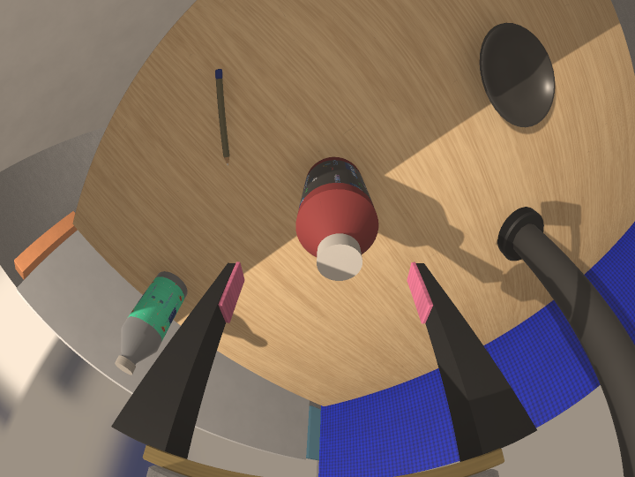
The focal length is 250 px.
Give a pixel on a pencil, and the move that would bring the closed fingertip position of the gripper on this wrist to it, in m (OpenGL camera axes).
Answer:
(222, 114), offset (-0.109, 0.155, -0.106)

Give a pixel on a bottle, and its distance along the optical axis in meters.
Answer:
(336, 218), 0.172 meters

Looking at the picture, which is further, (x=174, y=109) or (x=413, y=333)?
(x=413, y=333)

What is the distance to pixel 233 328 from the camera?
17.46 inches

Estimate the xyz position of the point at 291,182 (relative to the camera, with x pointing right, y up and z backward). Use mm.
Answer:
(-31, 66, -289)

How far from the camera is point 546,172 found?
25.4 centimetres

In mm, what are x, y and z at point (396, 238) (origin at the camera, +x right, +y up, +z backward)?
(106, 1, -324)

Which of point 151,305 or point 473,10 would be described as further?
point 151,305

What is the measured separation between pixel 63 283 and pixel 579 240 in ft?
3.49

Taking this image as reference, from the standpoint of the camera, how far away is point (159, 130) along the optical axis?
252mm

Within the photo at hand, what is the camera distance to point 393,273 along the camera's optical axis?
1.170 ft

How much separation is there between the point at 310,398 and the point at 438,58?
0.79 meters

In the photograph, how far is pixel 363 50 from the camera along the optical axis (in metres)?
0.21

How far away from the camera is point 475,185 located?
27.8cm

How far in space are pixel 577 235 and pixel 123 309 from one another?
38.08 inches

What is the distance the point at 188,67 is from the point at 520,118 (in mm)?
399

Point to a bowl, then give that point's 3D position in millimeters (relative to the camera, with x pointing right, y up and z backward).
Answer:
(517,74), at (245, 201, -189)

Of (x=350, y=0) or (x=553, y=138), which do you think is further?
(x=553, y=138)

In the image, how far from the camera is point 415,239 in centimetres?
32.5

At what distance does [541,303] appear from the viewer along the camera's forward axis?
0.40 m
